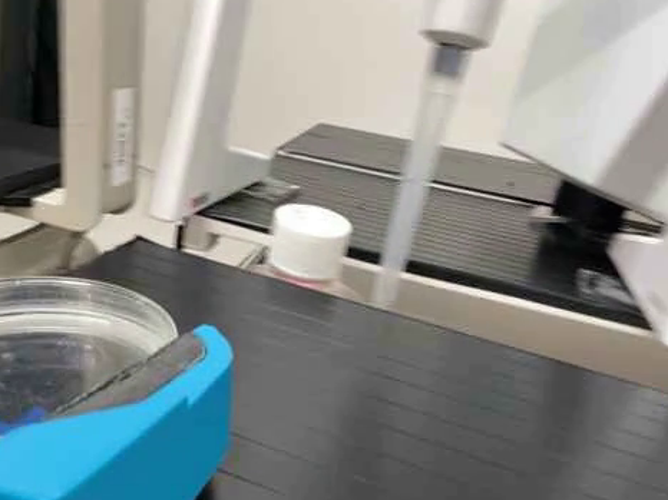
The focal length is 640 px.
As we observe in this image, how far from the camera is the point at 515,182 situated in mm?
687

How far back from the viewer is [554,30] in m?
0.607

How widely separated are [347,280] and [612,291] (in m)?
0.172

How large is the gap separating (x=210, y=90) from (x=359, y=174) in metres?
0.263

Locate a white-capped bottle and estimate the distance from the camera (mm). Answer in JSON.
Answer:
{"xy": [313, 241], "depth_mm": 340}

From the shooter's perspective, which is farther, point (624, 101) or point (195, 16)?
point (624, 101)

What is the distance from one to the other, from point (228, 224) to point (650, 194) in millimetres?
267

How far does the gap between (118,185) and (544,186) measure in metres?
0.486

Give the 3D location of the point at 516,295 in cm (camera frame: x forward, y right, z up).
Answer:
(41.7, 11.5, -2.9)

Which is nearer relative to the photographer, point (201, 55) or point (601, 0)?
point (201, 55)

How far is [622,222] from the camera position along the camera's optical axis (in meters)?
0.548

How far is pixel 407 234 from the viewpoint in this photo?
372 millimetres

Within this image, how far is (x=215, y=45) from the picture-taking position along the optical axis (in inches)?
14.15

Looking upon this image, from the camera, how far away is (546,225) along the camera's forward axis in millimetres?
561

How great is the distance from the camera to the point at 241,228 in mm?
389

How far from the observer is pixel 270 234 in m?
0.391

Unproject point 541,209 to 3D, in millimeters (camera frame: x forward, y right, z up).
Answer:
(605, 186, 36)
